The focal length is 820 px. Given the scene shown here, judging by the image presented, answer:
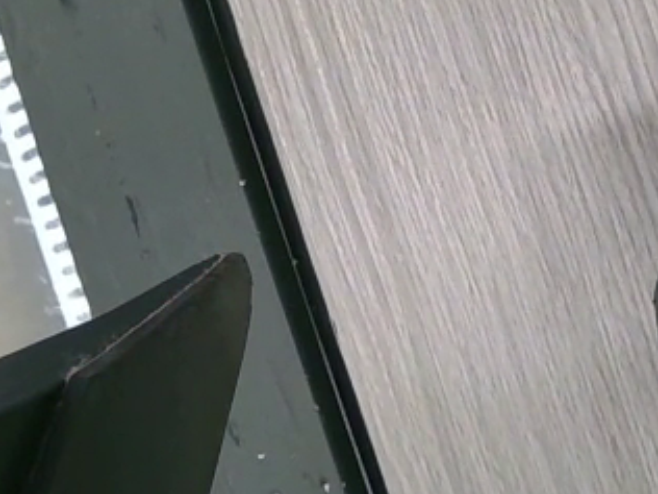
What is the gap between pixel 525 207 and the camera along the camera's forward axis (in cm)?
25.4

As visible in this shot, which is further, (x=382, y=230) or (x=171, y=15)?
(x=171, y=15)

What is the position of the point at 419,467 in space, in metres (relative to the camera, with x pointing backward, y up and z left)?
(-0.306, -0.081, -0.034)

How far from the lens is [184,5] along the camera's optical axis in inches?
12.39

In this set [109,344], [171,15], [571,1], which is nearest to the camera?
[109,344]

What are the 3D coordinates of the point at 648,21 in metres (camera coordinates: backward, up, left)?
(-0.217, 0.064, -0.090)

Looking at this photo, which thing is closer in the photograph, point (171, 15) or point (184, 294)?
point (184, 294)

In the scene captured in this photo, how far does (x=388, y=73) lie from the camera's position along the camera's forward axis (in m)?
0.272

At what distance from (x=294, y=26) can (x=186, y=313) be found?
0.187 metres

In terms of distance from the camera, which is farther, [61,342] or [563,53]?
[563,53]

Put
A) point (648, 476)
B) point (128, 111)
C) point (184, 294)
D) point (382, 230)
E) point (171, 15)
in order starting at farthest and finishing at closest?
1. point (128, 111)
2. point (171, 15)
3. point (382, 230)
4. point (648, 476)
5. point (184, 294)

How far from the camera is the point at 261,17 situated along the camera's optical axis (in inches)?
11.68

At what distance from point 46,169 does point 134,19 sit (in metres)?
0.088

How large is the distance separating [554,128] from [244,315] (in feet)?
0.422

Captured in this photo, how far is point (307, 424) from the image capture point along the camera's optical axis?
1.085 ft

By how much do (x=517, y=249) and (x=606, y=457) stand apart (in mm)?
74

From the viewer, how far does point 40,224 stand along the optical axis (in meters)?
0.392

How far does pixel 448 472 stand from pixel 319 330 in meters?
0.071

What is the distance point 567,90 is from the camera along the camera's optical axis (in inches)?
9.32

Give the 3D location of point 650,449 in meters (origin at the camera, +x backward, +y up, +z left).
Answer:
(-0.250, -0.064, -0.101)

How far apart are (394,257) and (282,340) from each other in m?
0.065

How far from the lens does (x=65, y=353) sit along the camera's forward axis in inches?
4.08

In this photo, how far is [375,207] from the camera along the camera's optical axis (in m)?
0.288
